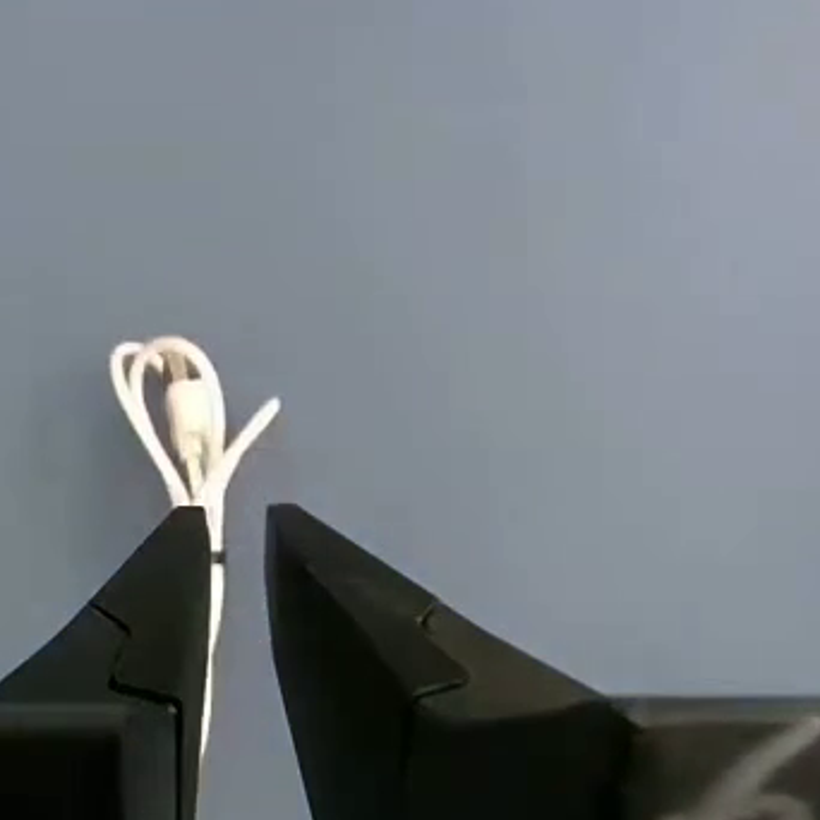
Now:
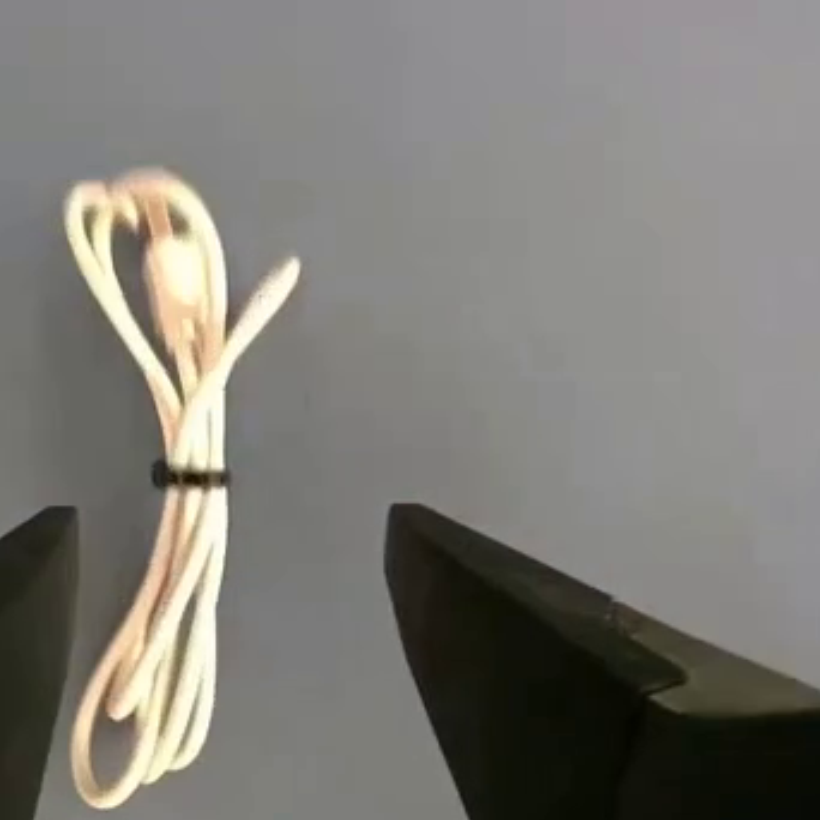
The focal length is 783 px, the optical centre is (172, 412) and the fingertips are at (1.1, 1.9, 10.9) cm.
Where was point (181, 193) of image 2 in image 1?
[194, 352]
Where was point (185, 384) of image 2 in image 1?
[193, 485]
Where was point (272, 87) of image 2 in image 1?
[261, 276]
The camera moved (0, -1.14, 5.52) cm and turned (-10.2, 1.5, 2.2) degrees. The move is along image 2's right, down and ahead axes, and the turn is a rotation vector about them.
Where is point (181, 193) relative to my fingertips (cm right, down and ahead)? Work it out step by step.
In image 1: (194, 352)
Lens distortion: small
Corrected for the turn = (194, 352) rotated by (10.2, -1.5, -2.2) degrees = (169, 208)
Parallax in y = 208 - 193 = 15 px
Pixels from centre = 208 - 412 = -204 px
Depth = (focal length * move down - pixels from centre * move ahead) / parallax = (783 * (-1.14) - (-204) * 5.52) / 15 = (-892.62 - (-1126.08)) / 15 = 233.46 / 15 = 15.6 cm
Right of the camera = (x - centre x) * depth / focal length = (181 - 172) * 15.6 / 783 = 0.2 cm
Down from the camera = (y - centre y) * depth / focal length = (193 - 412) * 15.6 / 783 = -4.4 cm
Offset = (right, down, depth) - fingertips = (0.2, -4.4, 15.6) - (1.1, 1.9, 10.9) = (-0.9, -6.3, 4.7) cm
Between the fingers? no
